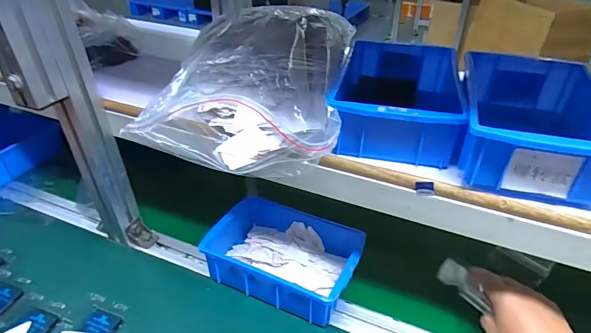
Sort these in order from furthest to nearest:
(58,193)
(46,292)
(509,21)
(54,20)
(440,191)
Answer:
(509,21) → (58,193) → (46,292) → (54,20) → (440,191)

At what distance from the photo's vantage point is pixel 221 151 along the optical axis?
42.0 centimetres

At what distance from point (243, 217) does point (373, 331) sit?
0.24 metres

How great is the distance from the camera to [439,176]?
1.262ft

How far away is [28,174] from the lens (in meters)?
0.72

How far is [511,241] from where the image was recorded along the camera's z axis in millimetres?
391

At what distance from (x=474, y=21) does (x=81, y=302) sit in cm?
259.5

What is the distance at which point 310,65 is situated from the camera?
430 millimetres

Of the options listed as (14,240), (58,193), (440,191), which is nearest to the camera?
(440,191)

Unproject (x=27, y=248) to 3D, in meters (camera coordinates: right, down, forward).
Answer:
(-0.400, 0.122, 0.598)

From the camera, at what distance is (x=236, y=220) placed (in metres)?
0.58

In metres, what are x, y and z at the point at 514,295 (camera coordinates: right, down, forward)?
(0.245, 0.144, 0.430)

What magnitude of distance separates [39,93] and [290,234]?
1.204 ft

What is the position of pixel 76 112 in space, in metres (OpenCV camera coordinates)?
(-0.261, -0.065, 0.481)

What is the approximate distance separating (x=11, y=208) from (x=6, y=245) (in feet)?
0.32

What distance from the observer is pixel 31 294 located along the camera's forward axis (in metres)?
0.54

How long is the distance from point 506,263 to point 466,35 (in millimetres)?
2305

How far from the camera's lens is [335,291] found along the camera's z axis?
1.544ft

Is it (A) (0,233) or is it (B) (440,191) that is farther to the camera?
(A) (0,233)

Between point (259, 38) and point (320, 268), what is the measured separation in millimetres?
312

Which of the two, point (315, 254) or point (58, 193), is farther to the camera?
point (58, 193)

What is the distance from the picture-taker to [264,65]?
1.483 feet
